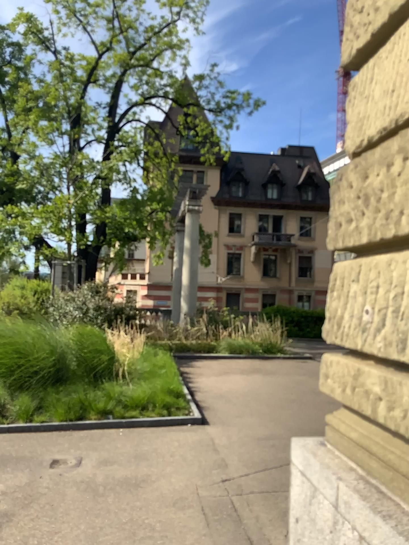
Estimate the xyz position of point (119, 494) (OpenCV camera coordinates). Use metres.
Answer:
(-0.64, 1.74, 3.45)

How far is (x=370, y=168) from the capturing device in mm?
2041

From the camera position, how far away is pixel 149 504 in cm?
329

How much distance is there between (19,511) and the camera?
3.16 m

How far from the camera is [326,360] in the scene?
2311 mm

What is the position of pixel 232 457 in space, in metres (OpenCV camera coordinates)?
(0.26, 1.74, 4.11)

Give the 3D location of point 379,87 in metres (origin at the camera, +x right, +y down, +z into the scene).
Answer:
(0.82, -0.84, 2.10)

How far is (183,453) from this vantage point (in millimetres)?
4277

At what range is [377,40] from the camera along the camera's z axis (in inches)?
84.1

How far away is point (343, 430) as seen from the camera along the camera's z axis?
2.21m

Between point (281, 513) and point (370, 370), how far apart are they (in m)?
1.67

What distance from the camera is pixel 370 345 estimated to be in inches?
78.7

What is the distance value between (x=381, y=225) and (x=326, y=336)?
26.9 inches

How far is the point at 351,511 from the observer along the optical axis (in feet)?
6.03

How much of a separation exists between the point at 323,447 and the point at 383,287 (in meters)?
0.93
